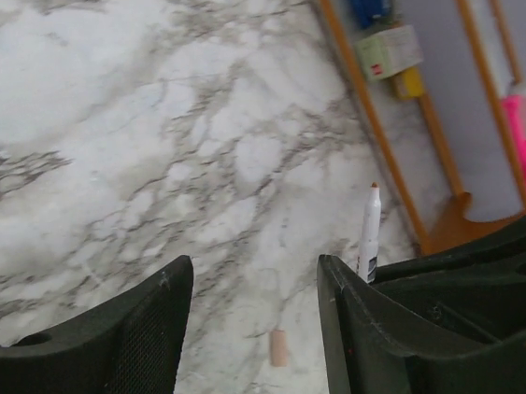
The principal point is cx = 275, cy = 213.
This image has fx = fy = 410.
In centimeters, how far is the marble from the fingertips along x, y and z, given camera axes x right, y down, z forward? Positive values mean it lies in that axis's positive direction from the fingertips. (-13.3, -9.5, 11.6)
